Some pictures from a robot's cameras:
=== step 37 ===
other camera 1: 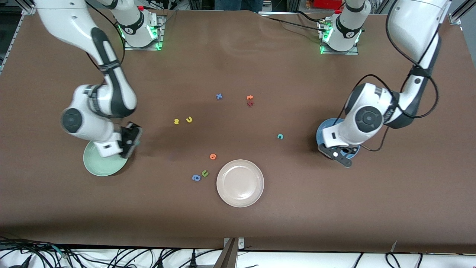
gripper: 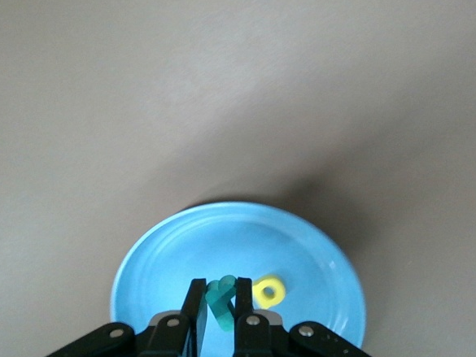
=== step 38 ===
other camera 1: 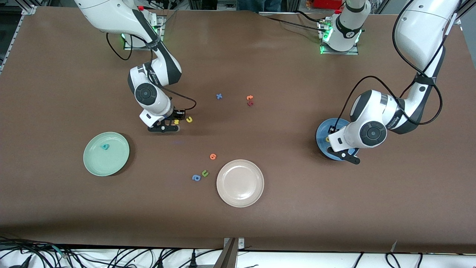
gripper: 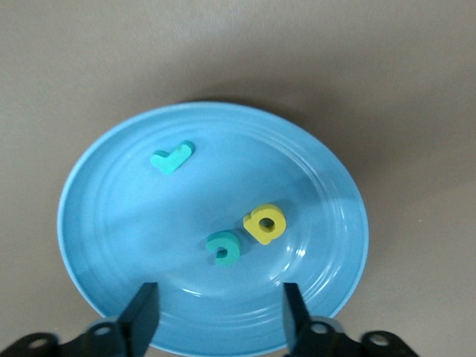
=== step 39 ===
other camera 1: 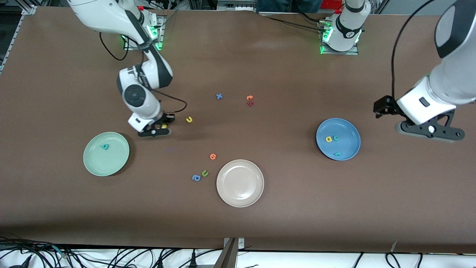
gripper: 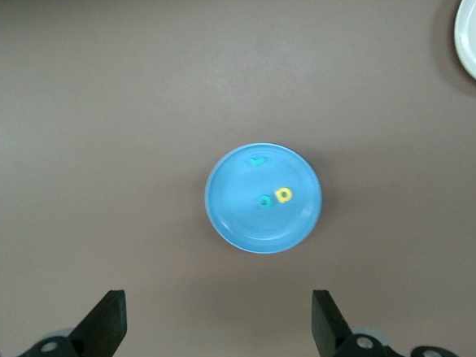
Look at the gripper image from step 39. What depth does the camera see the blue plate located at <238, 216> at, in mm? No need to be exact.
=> 569 mm.
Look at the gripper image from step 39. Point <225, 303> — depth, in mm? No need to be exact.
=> 616 mm.
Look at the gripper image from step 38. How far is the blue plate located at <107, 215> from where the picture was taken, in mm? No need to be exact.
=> 208 mm.
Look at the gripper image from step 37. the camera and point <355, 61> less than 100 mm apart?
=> Nope.
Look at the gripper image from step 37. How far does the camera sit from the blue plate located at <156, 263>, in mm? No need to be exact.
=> 250 mm.
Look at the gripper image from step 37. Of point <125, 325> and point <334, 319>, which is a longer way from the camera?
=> Point <334, 319>.
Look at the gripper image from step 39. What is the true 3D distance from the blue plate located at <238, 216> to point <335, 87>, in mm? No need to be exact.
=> 275 mm.
